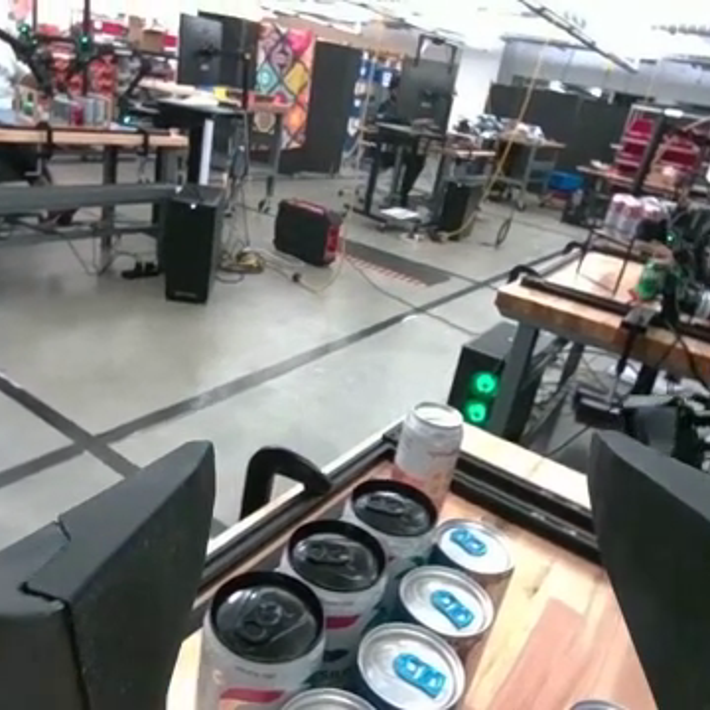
How far are the fingers' ends from the can at x=265, y=618 (centimeters)? Reply in plain English.
Answer: The straight-line distance between the gripper tips and the can at x=265, y=618 is 21.6 centimetres.
